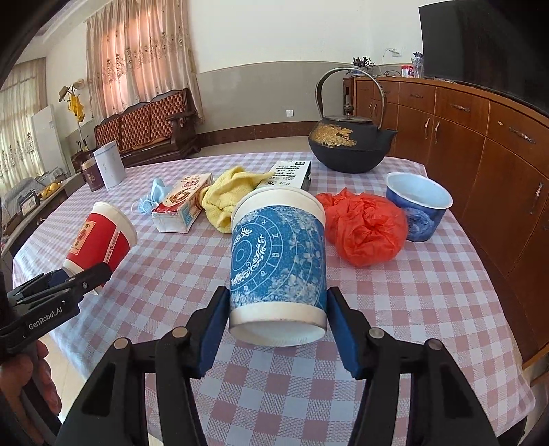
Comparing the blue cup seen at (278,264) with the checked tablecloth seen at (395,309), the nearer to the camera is the blue cup.
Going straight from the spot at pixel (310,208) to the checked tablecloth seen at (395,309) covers 11 cm.
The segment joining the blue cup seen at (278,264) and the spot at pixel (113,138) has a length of 314 cm.
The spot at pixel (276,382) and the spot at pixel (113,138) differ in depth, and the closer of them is the spot at pixel (276,382).
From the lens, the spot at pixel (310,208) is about 12 cm away.
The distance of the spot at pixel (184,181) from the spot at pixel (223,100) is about 235 cm.
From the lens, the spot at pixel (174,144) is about 167 cm away.
